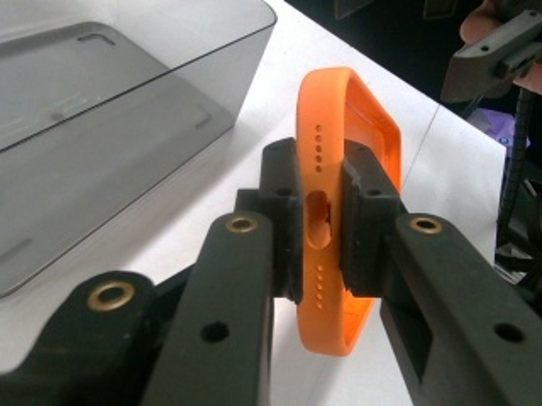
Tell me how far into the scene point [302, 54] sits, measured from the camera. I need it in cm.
43.6
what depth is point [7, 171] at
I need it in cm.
12.9
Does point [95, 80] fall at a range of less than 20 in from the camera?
yes
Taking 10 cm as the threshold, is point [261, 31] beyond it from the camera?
yes
